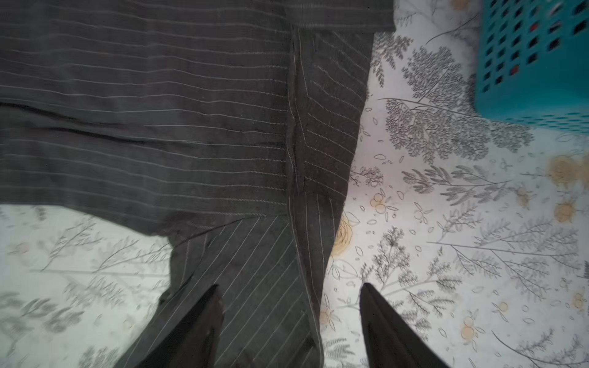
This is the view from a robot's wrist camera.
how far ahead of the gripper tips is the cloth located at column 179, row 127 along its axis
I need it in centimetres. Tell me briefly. Estimated 12.2 cm.
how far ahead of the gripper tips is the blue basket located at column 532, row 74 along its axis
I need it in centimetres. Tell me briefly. Estimated 9.6 cm.
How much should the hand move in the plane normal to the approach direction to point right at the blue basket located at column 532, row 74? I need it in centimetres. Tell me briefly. Move the gripper 17.0 cm right and 8.4 cm up.
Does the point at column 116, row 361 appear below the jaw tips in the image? Yes.
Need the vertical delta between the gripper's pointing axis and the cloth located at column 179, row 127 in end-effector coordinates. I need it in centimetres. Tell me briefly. Just 4.4 cm up.
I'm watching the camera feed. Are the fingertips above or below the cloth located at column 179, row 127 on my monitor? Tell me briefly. In the photo, the fingertips are below the cloth located at column 179, row 127.
